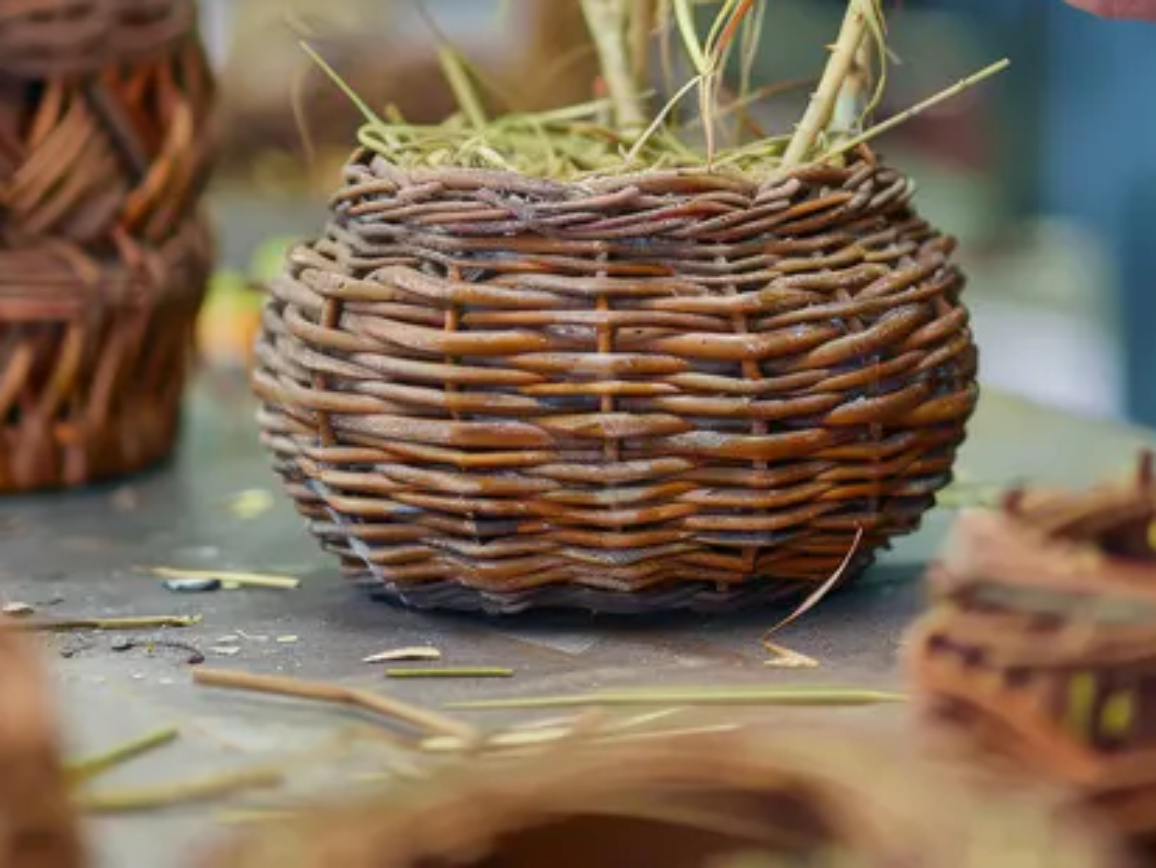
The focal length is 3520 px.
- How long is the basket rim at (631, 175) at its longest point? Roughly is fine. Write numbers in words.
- Six inches
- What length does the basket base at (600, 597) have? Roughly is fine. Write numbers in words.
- Five inches
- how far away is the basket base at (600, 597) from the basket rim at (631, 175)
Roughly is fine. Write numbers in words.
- Four inches
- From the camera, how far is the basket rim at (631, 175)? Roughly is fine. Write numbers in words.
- Thirty-six inches
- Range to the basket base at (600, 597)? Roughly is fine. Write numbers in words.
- Thirty-six inches
